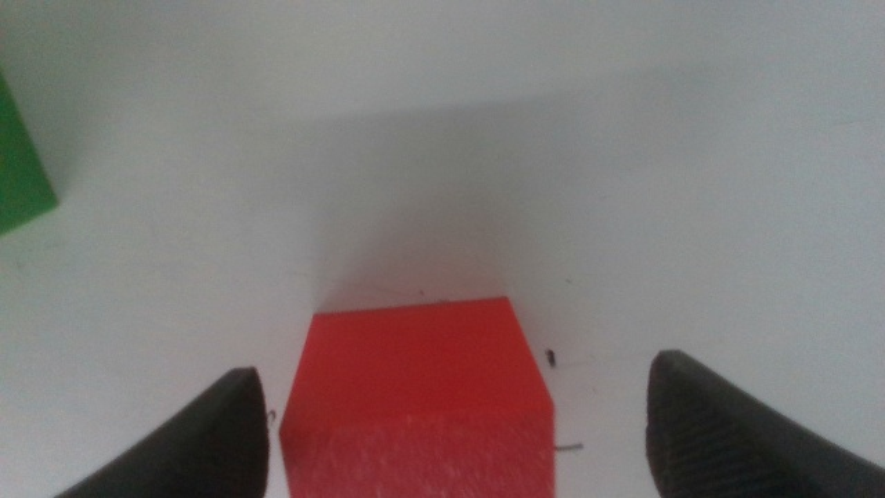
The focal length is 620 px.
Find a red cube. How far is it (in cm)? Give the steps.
Pixel: (419, 415)
Opposite edges: (289, 397), (549, 397)
Size in the image = 549 - 289 = 260 px
True size ≈ 4.8 cm
Depth = focal length × true size / size in the image = 620 × 4.8 / 260 = 11.4 cm
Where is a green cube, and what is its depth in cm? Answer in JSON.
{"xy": [29, 199], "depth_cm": 13.3}
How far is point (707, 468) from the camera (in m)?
0.095
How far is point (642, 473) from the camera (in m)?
0.173
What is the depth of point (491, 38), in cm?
13.4
